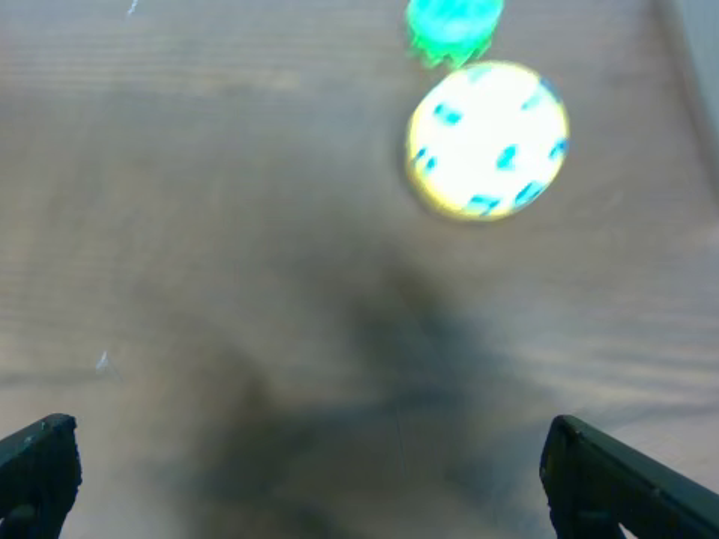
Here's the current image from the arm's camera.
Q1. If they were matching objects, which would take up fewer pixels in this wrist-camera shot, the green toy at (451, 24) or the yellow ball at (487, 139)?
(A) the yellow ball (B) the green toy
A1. B

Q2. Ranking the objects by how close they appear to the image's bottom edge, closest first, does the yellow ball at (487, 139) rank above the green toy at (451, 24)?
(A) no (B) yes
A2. B

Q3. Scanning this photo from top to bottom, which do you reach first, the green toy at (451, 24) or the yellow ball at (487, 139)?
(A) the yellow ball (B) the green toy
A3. B

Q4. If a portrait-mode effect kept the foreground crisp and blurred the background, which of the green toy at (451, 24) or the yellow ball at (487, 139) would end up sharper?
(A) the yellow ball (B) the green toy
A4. A

